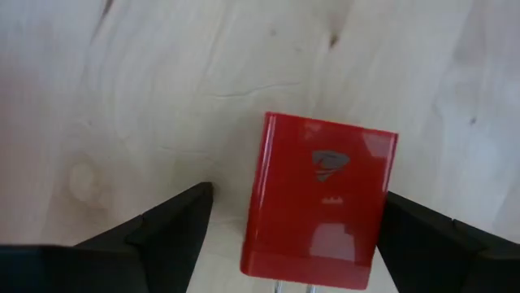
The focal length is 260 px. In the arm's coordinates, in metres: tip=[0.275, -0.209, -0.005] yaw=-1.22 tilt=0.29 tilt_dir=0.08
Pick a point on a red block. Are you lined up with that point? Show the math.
Red block: at (320, 203)
Spot straight below the gripper: (286, 195)
Error right in the image ≈ 0.007 m
Error up in the image ≈ 0.003 m
Image right, in the arm's axes = (cos(yaw), sin(yaw)) = (cos(-1.22), sin(-1.22)) = (0.344, -0.939)
Image up, in the arm's axes = (-sin(yaw), cos(yaw)) = (0.939, 0.344)
Move = error right · image right + error up · image up = 0.007 · (0.344, -0.939) + 0.003 · (0.939, 0.344) = (0.005, -0.006) m
New position = tip + move = (0.275, -0.209) + (0.005, -0.006) = (0.280, -0.215) m
Distance to move = √(0.005² + (-0.006)²) = 0.008 m
Lined up (within 0.02 m)? 0.008 < 0.02, so yes
